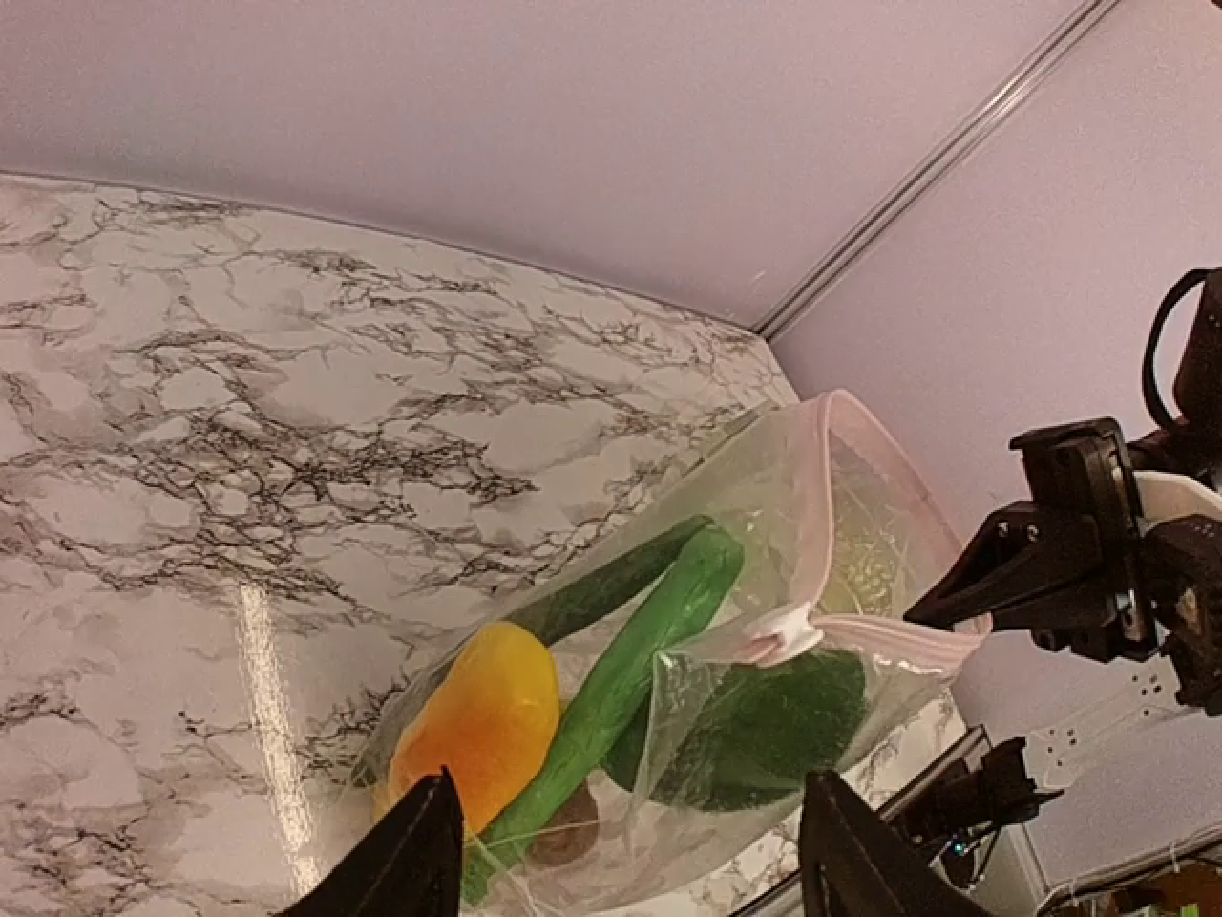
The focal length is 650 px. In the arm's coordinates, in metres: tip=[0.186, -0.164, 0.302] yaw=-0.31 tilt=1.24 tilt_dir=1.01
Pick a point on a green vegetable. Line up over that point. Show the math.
Green vegetable: pixel (583, 726)
Spot straight below the gripper: (313, 876)
Gap right in the image ≈ 0.064 m
Gap up in the image ≈ 0.062 m
Image right, in the arm's axes = (cos(yaw), sin(yaw)) = (cos(-0.31), sin(-0.31)) = (0.952, -0.305)
Image up, in the arm's axes = (-sin(yaw), cos(yaw)) = (0.305, 0.952)
Move = gap right × image right + gap up × image up = 0.064 × (0.952, -0.305) + 0.062 × (0.305, 0.952) = (0.080, 0.040) m
Goal = tip + move = (0.186, -0.164) + (0.080, 0.040) = (0.266, -0.124) m
Length of the move = √(0.080² + 0.040²) = 0.089 m
Lined up before the move (within 0.02 m)? 0.089 ≥ 0.02, so no
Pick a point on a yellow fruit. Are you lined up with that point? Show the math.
Yellow fruit: pixel (485, 726)
Spot straight below the gripper: (313, 876)
Gap right in the image ≈ 0.034 m
Gap up in the image ≈ 0.063 m
Image right, in the arm's axes = (cos(yaw), sin(yaw)) = (cos(-0.31), sin(-0.31)) = (0.952, -0.305)
Image up, in the arm's axes = (-sin(yaw), cos(yaw)) = (0.305, 0.952)
Move = gap right × image right + gap up × image up = 0.034 × (0.952, -0.305) + 0.063 × (0.305, 0.952) = (0.052, 0.050) m
Goal = tip + move = (0.186, -0.164) + (0.052, 0.050) = (0.238, -0.114) m
Length of the move = √(0.052² + 0.050²) = 0.072 m
Lined up (within 0.02 m)? 0.072 ≥ 0.02, so no
